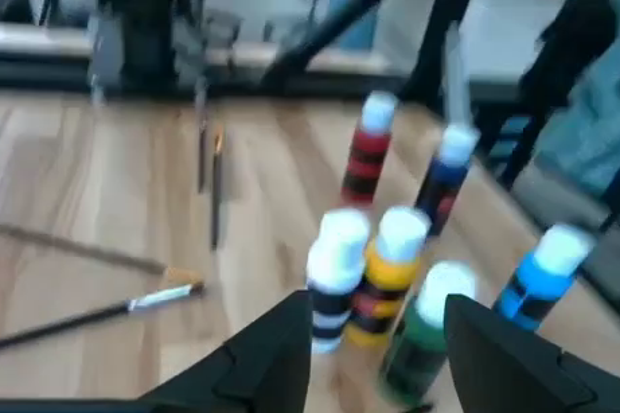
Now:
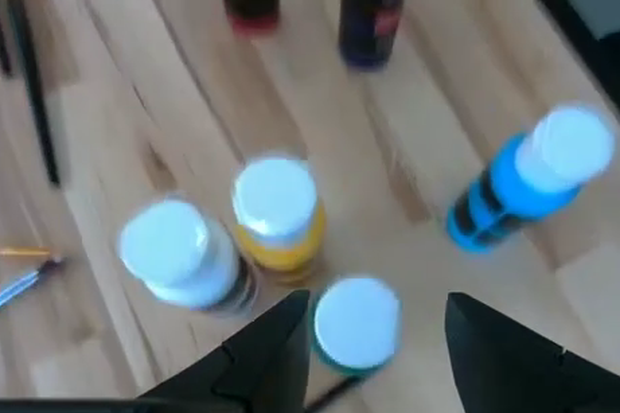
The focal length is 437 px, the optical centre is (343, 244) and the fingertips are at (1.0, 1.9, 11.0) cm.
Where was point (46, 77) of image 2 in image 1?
[223, 194]
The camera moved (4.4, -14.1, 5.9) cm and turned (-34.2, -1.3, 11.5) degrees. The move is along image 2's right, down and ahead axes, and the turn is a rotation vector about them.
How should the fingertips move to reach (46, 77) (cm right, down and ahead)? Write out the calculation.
Match in image 1: (223, 194)
Lens distortion: small
With the camera's turn undone = (223, 194) rotated by (34.2, 1.3, -11.5) degrees = (160, -92)
Shift in y = -92 - 77 = -169 px
Pixels from centre = -92 - 244 = -336 px
Depth = (focal length × move down - pixels from centre × move ahead) / shift = (437 × (-14.1) - (-336) × 5.9) / (-169) = (-6161.7 - (-1982.4)) / (-169) = -4179.3 / (-169) = 24.7 cm
Right of the camera ≈ -17.0 cm
Down from the camera ≈ -9.6 cm
From the fingertips = (right, down, depth) - fingertips = (-17.0, -9.6, 24.7) - (1.0, 1.9, 11.0) = (-18.0, -11.5, 13.7) cm
Is that point where the fingertips would close? no
